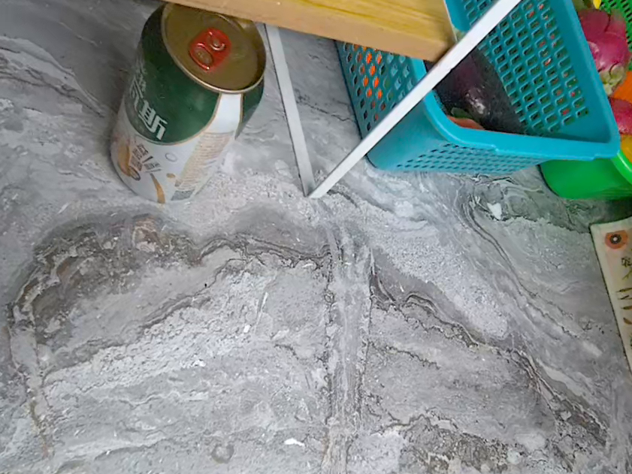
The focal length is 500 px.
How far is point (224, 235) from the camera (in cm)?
35.4
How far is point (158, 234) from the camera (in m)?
0.33
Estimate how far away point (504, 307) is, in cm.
49.2
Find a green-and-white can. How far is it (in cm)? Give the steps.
Location: (198, 75)
Endpoints: (126, 89), (244, 124)
Apparent size = sqrt((244 - 126)**2 + (124 - 89)**2) = 123 px
True size ~ 6.2 cm
Distance from the camera = focal length * true size / apparent size = 500 * 6.2 / 123 = 25.2 cm
